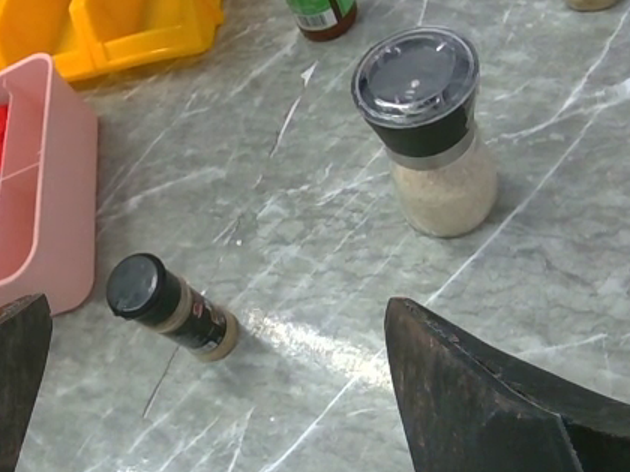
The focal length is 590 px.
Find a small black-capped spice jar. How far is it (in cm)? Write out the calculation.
Location: (149, 295)
Endpoints: (160, 333), (186, 283)
Size in the image = √((186 - 160)² + (333 - 283)²) = 56 px
Physical size ≈ 3.4 cm
Depth = focal length · physical size / size in the image = 590 · 3.4 / 56 = 35.8 cm
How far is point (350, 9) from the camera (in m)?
0.490
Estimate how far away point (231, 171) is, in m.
0.490
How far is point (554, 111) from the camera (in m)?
0.391
